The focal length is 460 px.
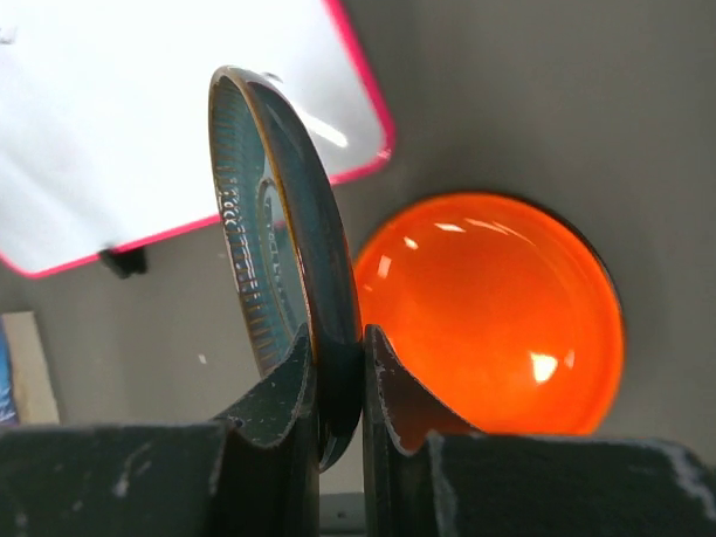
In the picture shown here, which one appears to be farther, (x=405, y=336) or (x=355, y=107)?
(x=405, y=336)

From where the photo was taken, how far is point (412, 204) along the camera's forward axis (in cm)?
29.0

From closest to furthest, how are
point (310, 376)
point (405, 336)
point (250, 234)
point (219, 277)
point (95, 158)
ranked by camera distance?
point (310, 376), point (250, 234), point (405, 336), point (95, 158), point (219, 277)

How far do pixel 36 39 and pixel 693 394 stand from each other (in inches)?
16.27

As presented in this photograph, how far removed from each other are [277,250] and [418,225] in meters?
0.098

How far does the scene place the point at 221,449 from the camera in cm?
3.7

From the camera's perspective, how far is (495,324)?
257mm

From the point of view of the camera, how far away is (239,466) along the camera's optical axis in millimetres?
41

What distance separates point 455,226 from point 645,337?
11.4 centimetres

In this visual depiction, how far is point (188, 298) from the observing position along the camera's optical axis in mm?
385

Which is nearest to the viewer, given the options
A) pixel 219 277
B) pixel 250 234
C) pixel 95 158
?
pixel 250 234

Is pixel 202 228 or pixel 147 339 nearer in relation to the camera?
pixel 202 228

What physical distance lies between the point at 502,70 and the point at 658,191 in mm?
106

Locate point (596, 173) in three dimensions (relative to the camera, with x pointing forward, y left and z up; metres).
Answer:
(0.242, -0.126, 0.050)

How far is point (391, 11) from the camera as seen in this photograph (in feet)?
0.946

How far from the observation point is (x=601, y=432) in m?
0.247

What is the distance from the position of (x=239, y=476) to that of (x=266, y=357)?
0.175m

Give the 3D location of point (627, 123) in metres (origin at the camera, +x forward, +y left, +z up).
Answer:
(0.234, -0.139, 0.075)

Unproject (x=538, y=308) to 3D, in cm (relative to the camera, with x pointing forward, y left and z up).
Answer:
(24.3, -9.6, -2.1)

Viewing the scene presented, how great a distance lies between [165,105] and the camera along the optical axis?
278 mm

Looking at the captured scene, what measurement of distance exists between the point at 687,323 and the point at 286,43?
0.248 metres

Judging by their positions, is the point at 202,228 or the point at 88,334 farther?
the point at 88,334

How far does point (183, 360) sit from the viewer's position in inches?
15.43
